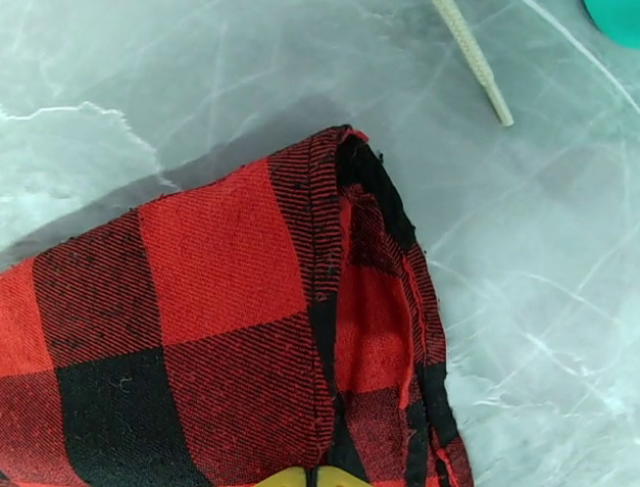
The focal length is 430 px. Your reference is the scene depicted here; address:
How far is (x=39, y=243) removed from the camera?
0.116 m

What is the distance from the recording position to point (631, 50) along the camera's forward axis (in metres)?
0.112

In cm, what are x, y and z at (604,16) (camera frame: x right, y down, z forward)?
(9.3, -7.6, 9.9)

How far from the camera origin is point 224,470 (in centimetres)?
10.0

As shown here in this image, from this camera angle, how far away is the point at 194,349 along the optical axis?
100 millimetres

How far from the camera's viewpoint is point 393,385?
0.120 metres

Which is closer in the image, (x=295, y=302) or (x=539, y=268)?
(x=295, y=302)

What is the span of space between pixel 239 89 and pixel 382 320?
0.074 metres

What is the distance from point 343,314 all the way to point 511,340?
0.061 m

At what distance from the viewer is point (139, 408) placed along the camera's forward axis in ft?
0.333

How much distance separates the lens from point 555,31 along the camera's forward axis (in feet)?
0.364

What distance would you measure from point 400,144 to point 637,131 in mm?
94

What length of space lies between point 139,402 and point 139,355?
0.044 ft

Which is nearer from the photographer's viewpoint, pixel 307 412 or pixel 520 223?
pixel 307 412

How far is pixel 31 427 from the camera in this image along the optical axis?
0.104 metres

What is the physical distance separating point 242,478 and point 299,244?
6.2 cm

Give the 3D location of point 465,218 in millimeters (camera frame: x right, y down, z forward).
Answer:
(43, -8, 122)

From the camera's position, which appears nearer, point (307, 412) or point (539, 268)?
point (307, 412)

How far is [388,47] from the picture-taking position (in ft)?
0.365

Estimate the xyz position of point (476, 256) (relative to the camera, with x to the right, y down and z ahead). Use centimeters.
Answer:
(4.7, 0.4, 12.4)
